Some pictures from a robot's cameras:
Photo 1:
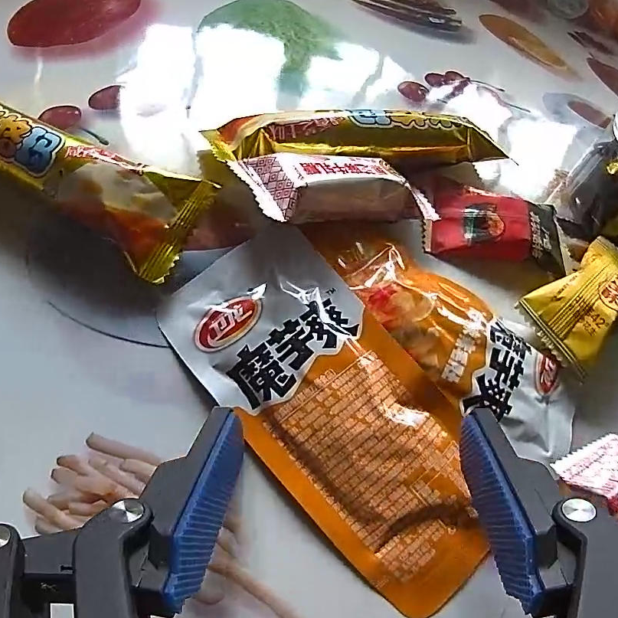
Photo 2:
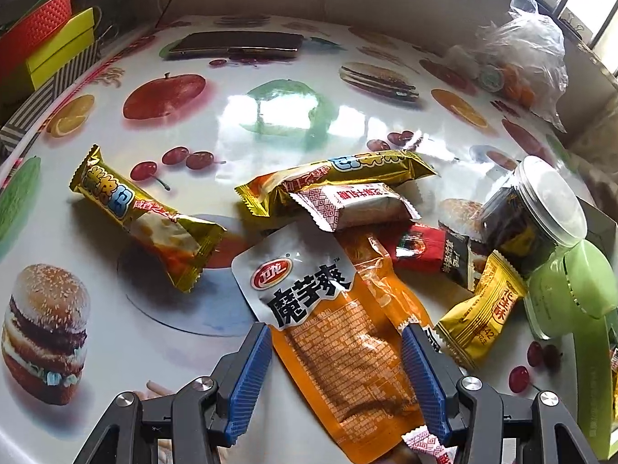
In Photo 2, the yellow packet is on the right.
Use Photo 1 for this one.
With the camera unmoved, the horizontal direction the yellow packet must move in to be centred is right.
